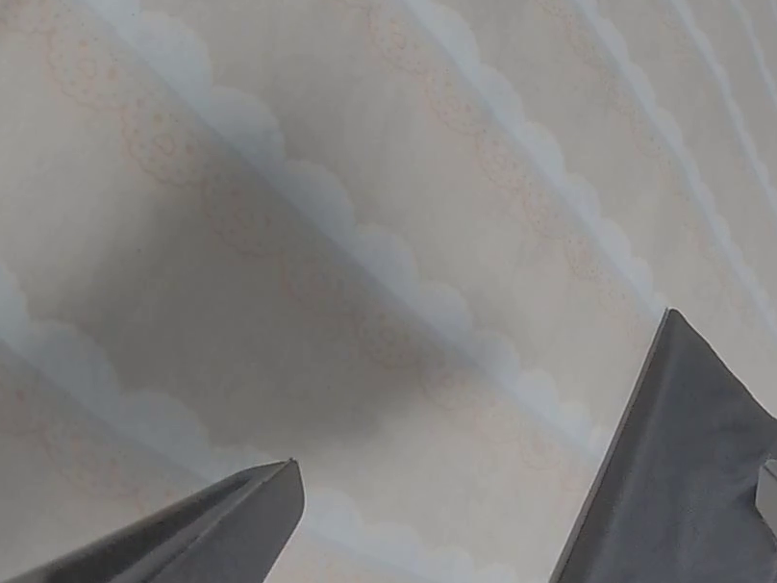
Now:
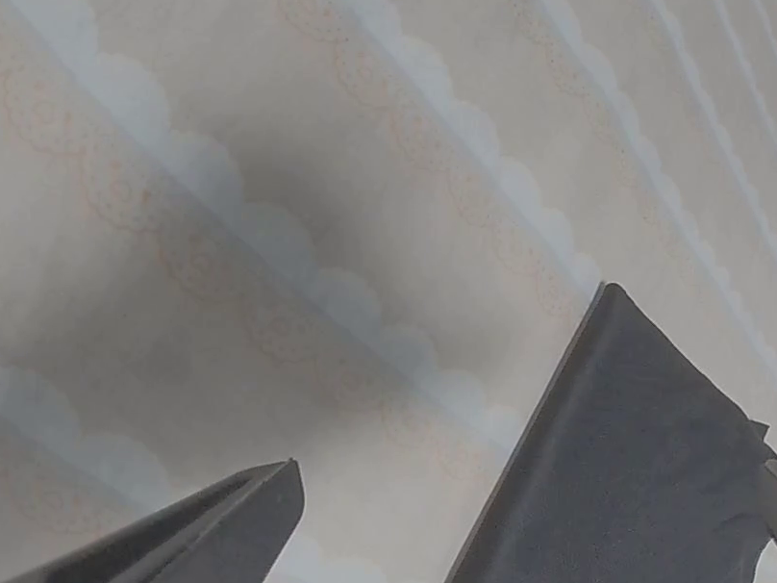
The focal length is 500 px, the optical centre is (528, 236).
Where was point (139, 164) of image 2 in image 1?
[333, 253]
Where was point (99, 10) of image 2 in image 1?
[282, 114]
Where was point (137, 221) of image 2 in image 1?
[334, 303]
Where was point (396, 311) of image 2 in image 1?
[529, 354]
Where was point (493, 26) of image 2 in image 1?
[590, 101]
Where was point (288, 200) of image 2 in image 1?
[449, 272]
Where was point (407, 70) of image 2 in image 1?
[530, 150]
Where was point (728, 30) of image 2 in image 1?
[763, 71]
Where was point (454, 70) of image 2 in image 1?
[564, 145]
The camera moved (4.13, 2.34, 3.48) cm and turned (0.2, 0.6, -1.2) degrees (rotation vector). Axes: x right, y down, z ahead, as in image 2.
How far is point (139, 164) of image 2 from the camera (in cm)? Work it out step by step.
Match in image 1: (333, 253)
Lens distortion: too large to triangulate
Depth by eye ≈ 11.0 cm
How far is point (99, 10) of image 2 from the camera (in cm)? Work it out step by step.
Match in image 1: (282, 114)
Lens distortion: too large to triangulate
Depth by eye ≈ 10.0 cm
